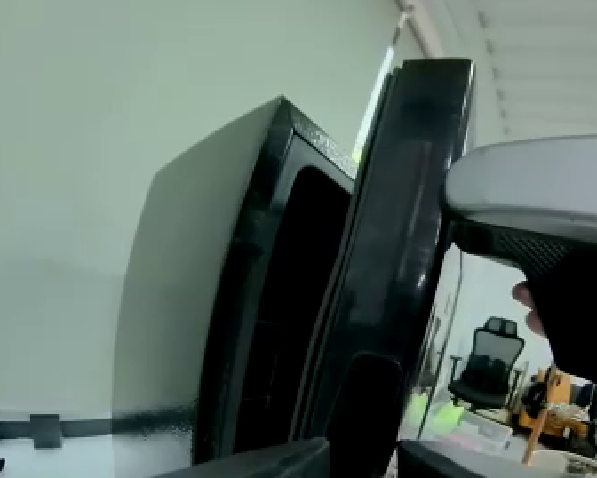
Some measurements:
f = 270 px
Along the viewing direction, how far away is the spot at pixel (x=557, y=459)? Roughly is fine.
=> 60 cm
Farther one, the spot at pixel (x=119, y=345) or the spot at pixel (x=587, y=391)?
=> the spot at pixel (x=587, y=391)
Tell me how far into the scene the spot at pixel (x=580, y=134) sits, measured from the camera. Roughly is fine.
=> 161 cm
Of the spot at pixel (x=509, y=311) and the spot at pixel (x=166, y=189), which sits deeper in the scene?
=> the spot at pixel (x=509, y=311)
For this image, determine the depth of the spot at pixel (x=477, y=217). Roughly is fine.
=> 8 cm
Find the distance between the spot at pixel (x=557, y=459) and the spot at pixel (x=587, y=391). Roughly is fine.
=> 204 cm
